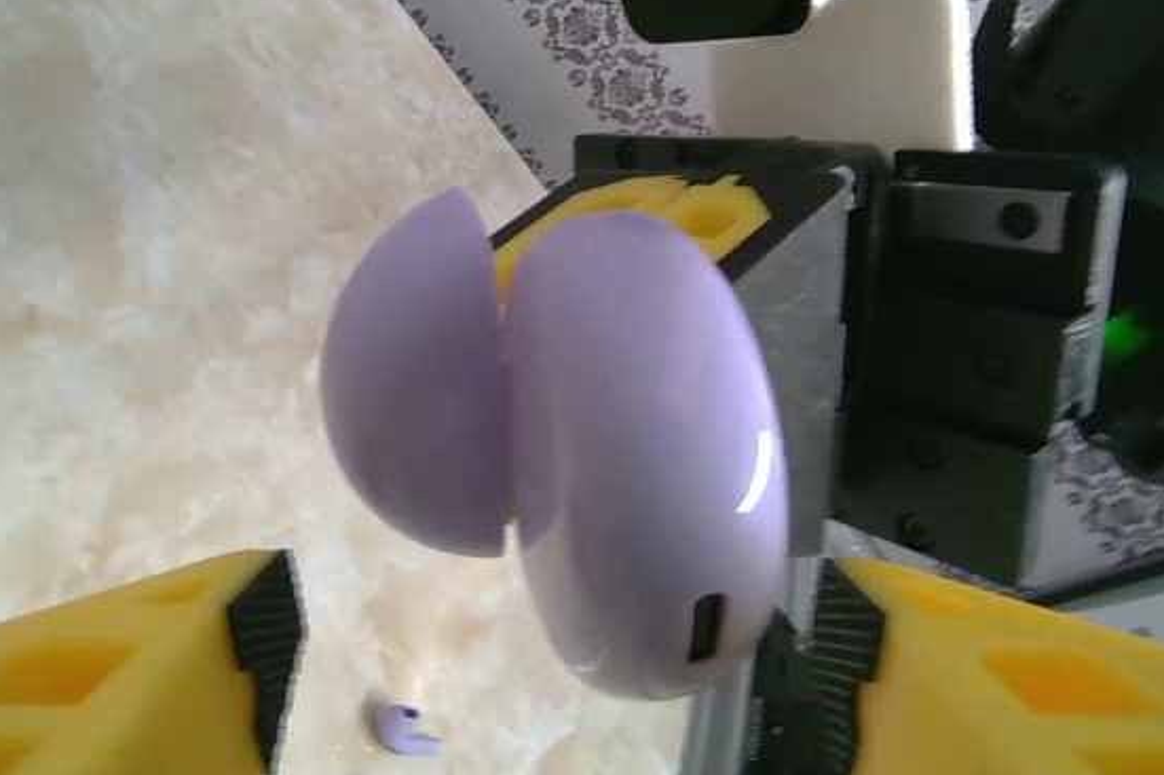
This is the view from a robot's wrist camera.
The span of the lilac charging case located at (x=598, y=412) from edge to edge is 5.0cm.
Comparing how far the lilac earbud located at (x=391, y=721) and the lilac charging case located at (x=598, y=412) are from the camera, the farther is the lilac earbud.
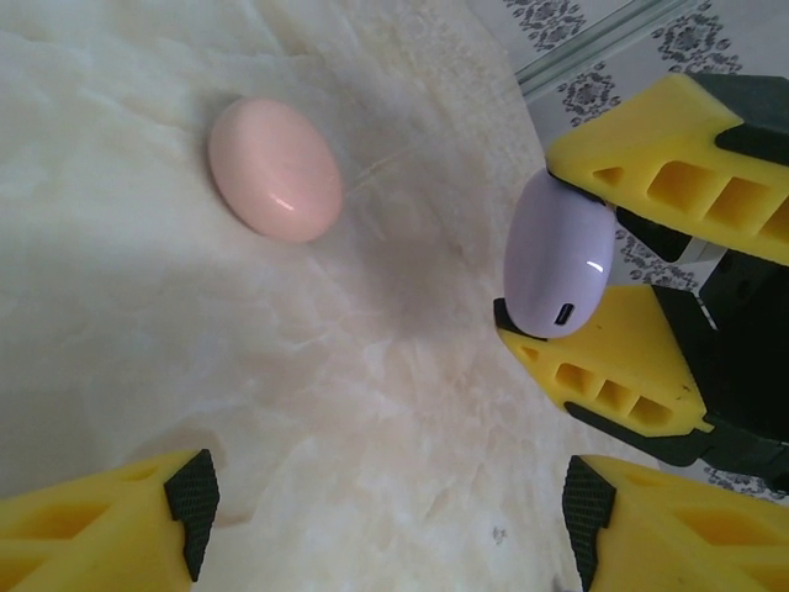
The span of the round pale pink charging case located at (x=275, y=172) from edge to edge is 4.6cm.
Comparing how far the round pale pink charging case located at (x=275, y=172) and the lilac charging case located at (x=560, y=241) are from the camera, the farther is the round pale pink charging case.
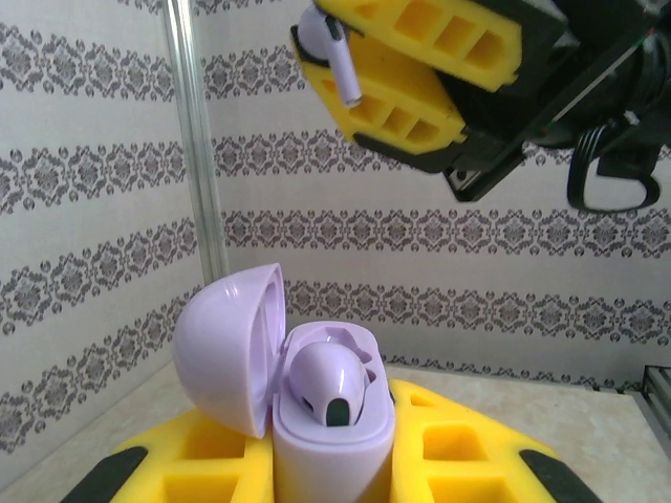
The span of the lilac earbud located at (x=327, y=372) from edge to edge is 1.3cm.
